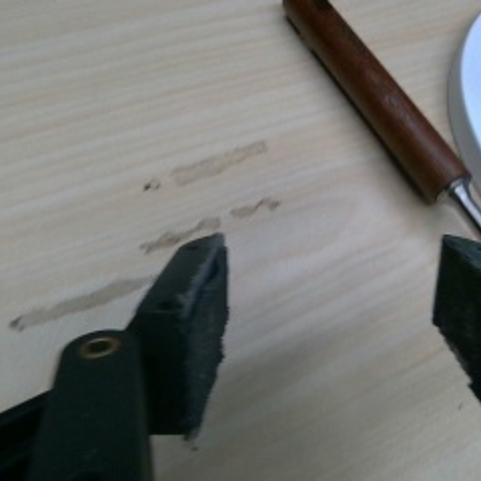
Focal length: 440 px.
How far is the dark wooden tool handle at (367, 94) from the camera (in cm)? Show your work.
Real size ≈ 1.7 cm
Endpoints: (355, 104), (390, 77)
Size in pixels = √((390 - 355)² + (104 - 77)²) = 44 px
Distance = focal length · real size / size in pixels = 440 · 1.7 / 44 = 17.0 cm
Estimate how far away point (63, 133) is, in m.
0.166
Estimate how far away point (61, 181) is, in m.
0.157
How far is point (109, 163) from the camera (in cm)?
16.2
